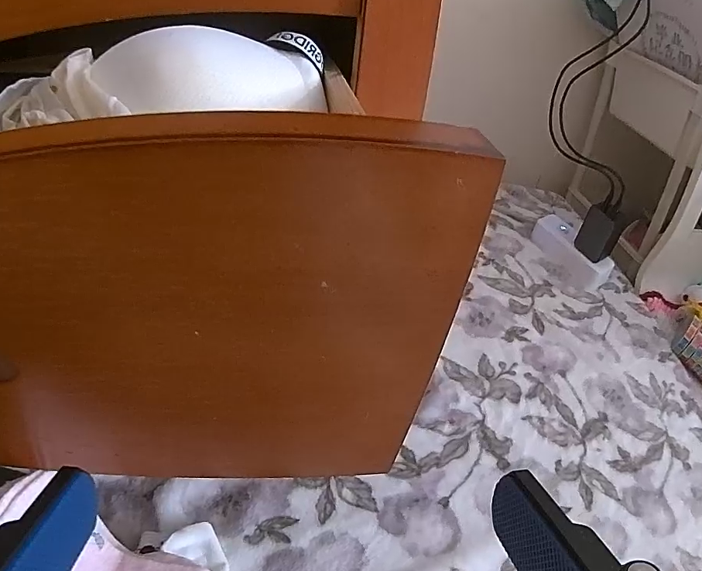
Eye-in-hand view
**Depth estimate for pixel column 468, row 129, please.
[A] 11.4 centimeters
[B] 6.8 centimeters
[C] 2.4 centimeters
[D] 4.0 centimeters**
[A]

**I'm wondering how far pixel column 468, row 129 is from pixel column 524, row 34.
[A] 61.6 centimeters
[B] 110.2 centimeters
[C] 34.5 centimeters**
[A]

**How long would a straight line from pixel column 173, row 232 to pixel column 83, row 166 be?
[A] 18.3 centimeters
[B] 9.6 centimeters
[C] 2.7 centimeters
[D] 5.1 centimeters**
[C]

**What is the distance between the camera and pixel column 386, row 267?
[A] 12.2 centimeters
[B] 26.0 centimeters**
[A]

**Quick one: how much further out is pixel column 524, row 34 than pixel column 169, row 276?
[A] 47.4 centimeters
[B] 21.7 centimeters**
[A]

